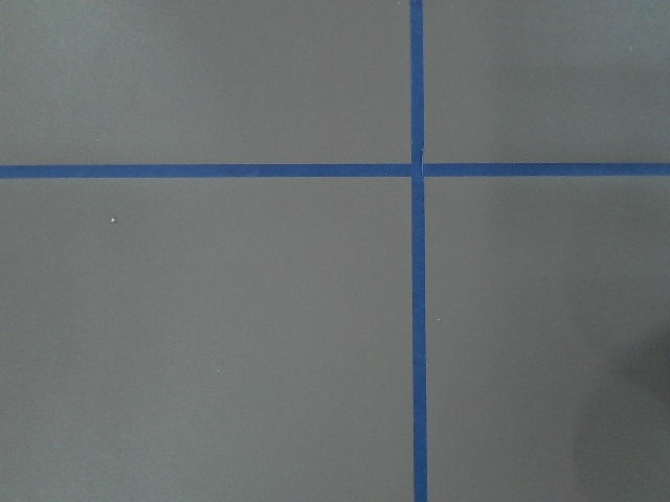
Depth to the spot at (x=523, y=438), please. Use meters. Approx. 0.360 meters
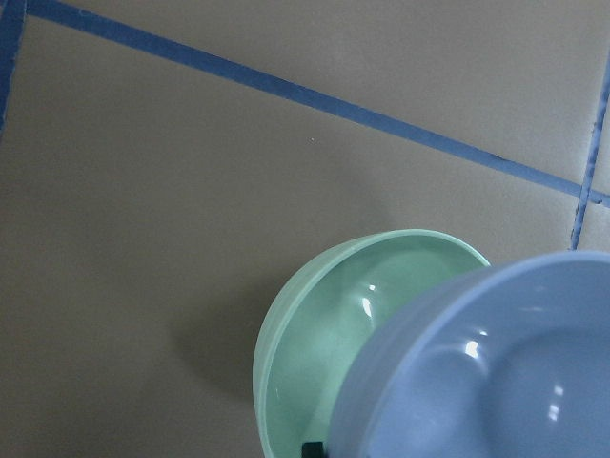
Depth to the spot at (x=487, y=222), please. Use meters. Approx. 0.310 meters
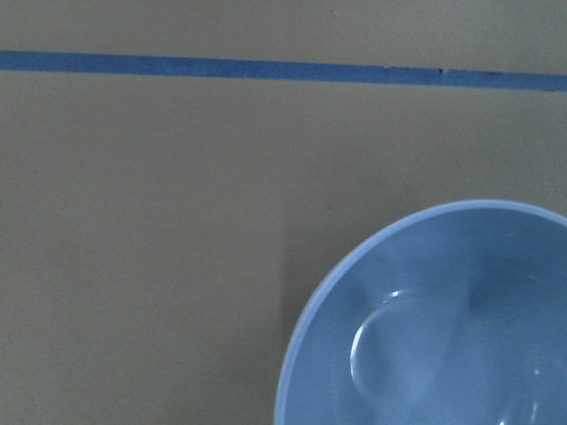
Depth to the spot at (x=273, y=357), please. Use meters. Approx. 0.204 meters
